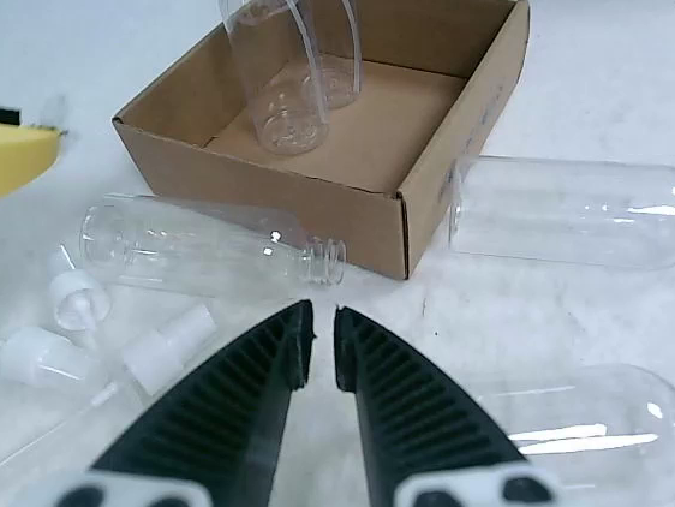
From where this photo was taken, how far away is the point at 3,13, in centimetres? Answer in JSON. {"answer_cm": 46.3}
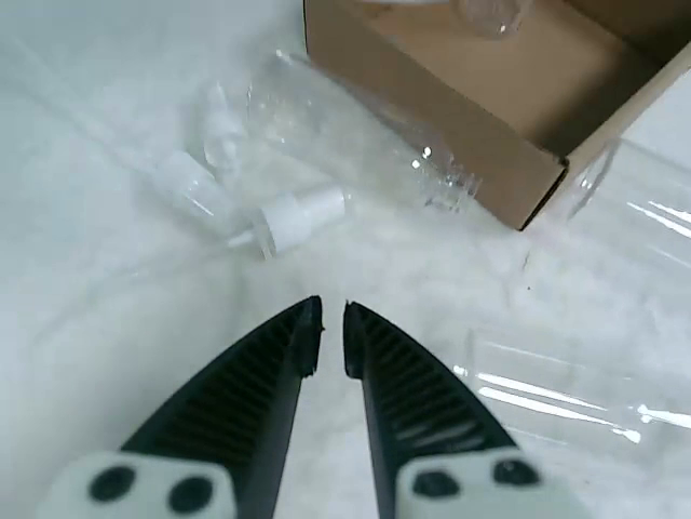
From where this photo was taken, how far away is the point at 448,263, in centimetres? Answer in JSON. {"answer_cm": 23.0}
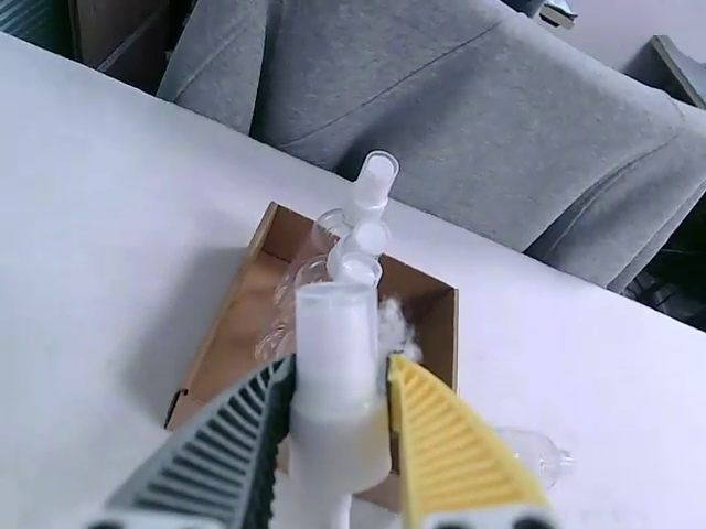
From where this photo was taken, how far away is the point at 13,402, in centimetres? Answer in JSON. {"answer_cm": 25.4}
